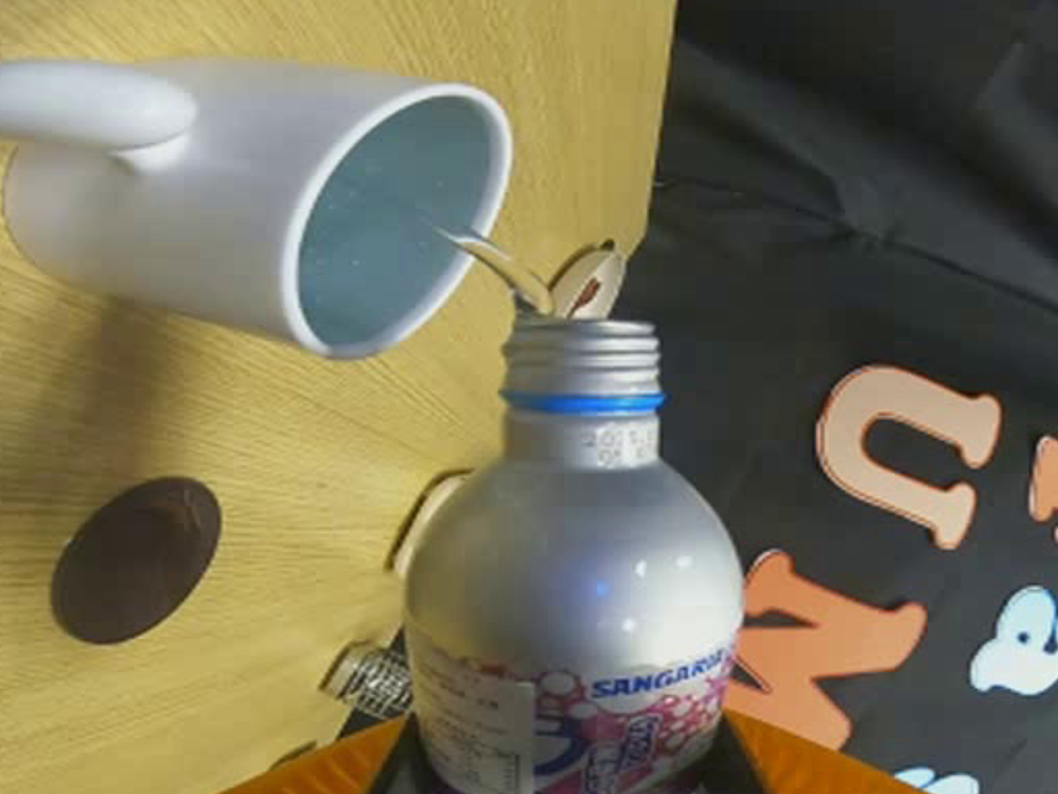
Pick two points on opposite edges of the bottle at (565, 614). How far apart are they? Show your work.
Actual size ~ 6.1 cm
Edge pixels: (408, 581), (732, 649)
Size in pixels = sqrt((732 - 408)**2 + (649 - 581)**2) = 331 px
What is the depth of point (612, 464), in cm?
11.5
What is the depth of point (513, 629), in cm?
10.5
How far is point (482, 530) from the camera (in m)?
0.11
